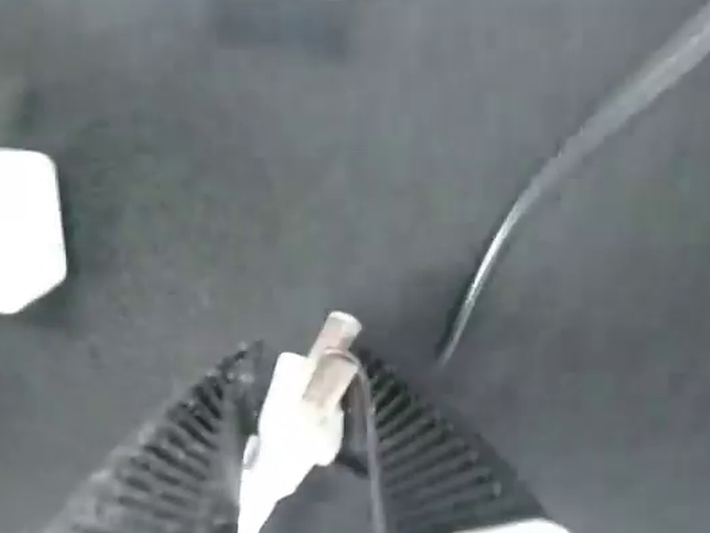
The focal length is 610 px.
Estimate depth: pixel (370, 303). Report lengths in inches. Roughly is fine. Tell me briefly. Answer: About 6 in.
What's the straight distance from pixel (370, 303) over to pixel (624, 478), in inches? Roughly is fine. Tell me briefly. Answer: About 3 in, straight-line.
distance from camera to pixel (440, 302), in inches? Roughly is fine. Answer in a sentence. Answer: I'd estimate 6 in.
How far from the camera would you say pixel (556, 269) is, in inches? Roughly is fine. Tell me briefly. Answer: Approximately 6 in.
